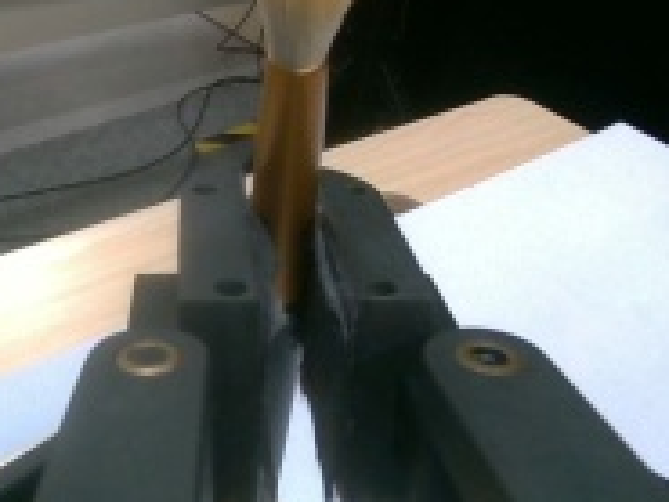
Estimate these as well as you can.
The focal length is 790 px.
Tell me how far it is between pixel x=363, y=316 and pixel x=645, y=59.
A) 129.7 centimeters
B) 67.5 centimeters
A
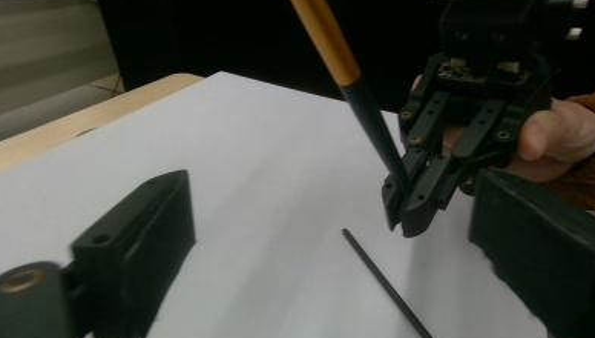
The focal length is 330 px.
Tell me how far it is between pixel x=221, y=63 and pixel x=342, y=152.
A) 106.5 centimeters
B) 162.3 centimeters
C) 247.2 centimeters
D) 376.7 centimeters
A
